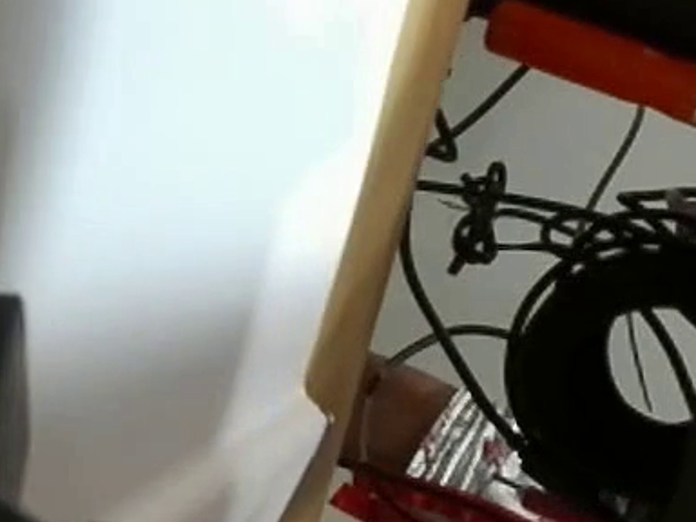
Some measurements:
what is distance between the surface at (653,205) and the surface at (11,301)
A rough figure will do.
Answer: Approximately 21 inches
What's the depth of the surface at (6,339) in this frame? A rough figure will do.
Answer: Approximately 6 inches
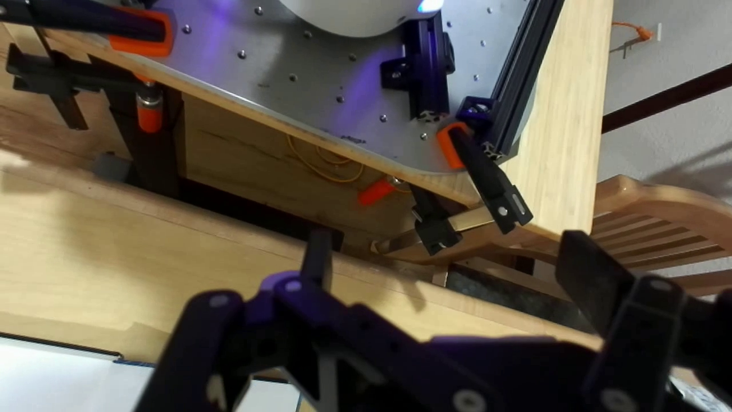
what is distance between the surface at (135,256) and the surface at (174,137)
A rough figure will do.
Answer: Approximately 9 inches
What's the depth of the surface at (135,256) in this frame? A rough figure will do.
Answer: Approximately 16 inches
